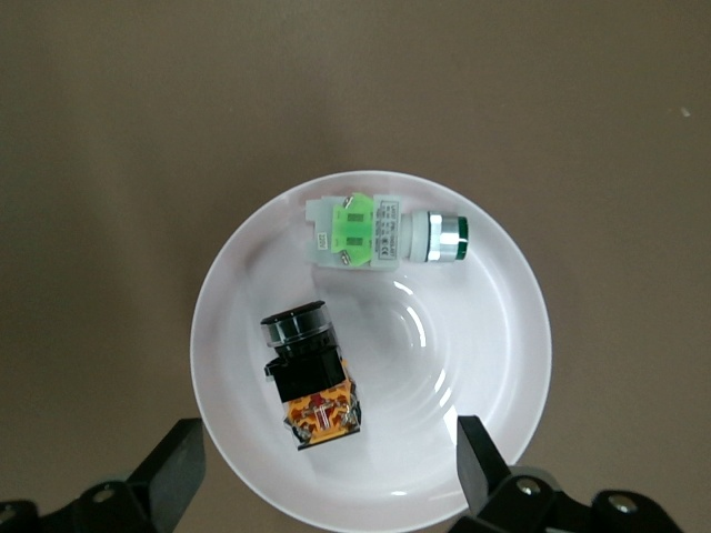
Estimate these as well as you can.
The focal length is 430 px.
Q: The white plate @ (490, 333) - right of the hand or not? (yes/no)
A: yes
Q: Along the viewing direction, how far away is the white plate @ (490, 333)?
A: From the lens, the white plate @ (490, 333) is about 23.2 centimetres away.
Q: What is the vertical displacement of the white plate @ (490, 333) from the gripper axis in the gripper's own frame?
A: Aligning the fingers with the white plate @ (490, 333), as seen in the wrist camera, takes a vertical move of 1.6 centimetres up.
